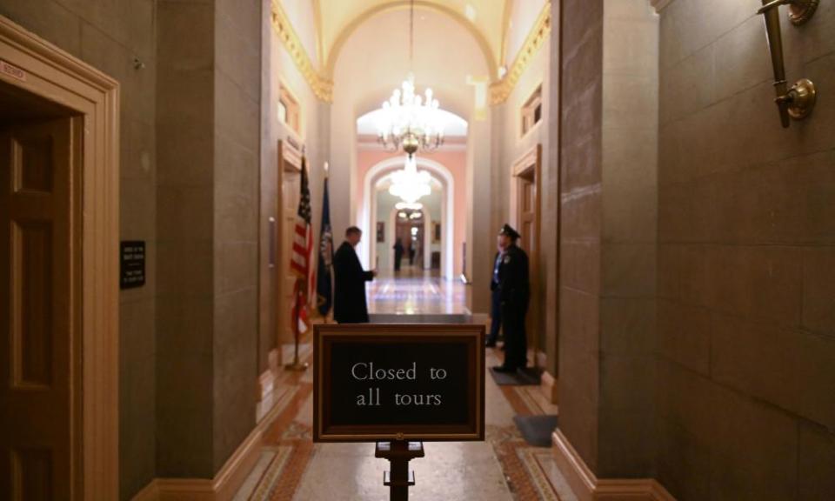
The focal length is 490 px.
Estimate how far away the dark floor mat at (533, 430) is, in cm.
399.0
